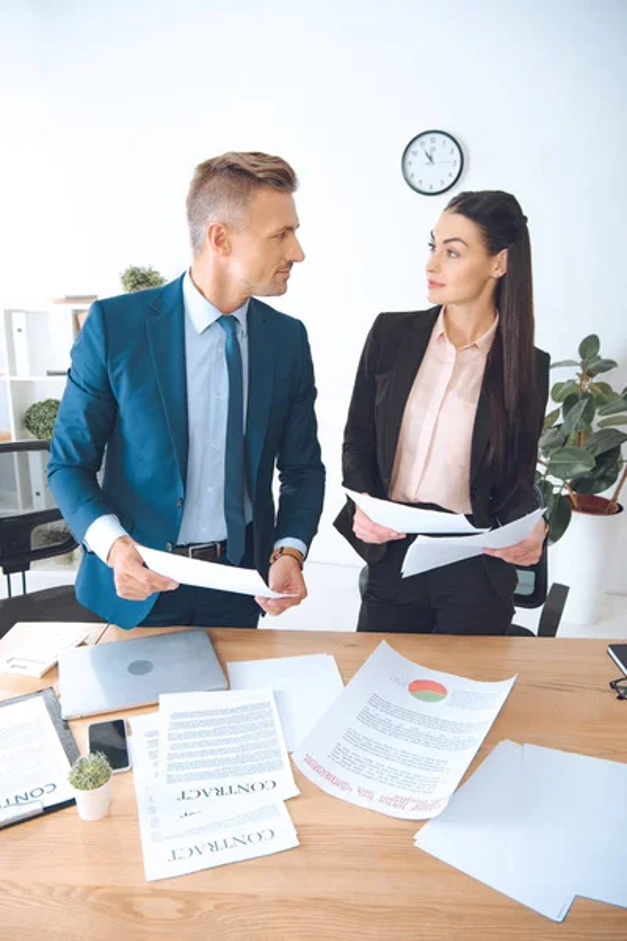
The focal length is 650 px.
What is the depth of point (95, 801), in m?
0.849
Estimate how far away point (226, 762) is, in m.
0.970
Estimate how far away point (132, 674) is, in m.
1.157
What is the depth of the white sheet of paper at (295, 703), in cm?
114.8
